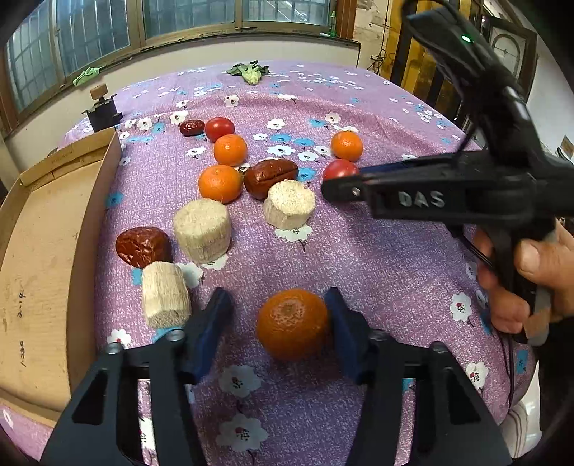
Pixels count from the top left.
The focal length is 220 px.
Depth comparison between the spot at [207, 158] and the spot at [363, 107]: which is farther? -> The spot at [363, 107].
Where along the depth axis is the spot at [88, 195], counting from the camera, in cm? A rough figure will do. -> 17 cm.
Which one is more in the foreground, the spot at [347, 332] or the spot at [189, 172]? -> The spot at [347, 332].
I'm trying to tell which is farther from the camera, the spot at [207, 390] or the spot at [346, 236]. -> The spot at [346, 236].
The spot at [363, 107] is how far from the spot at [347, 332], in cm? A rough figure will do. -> 39 cm.
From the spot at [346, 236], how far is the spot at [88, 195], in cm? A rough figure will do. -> 26 cm.
